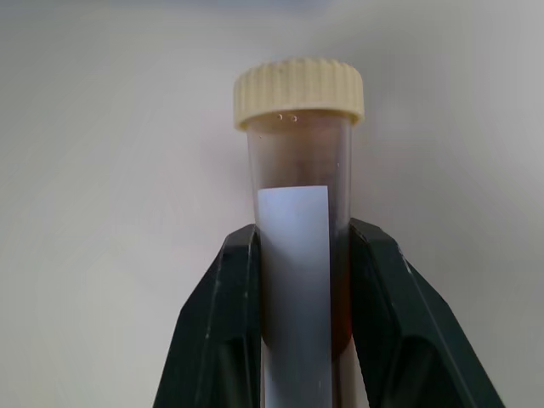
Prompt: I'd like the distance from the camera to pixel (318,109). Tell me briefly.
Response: Along the camera's viewing axis, pixel (318,109) is 3.0 inches out.

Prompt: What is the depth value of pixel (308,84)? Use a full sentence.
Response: The estimated depth of pixel (308,84) from the camera is 2.9 inches.

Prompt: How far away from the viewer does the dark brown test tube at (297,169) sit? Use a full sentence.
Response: The estimated depth of the dark brown test tube at (297,169) from the camera is 3.1 inches.

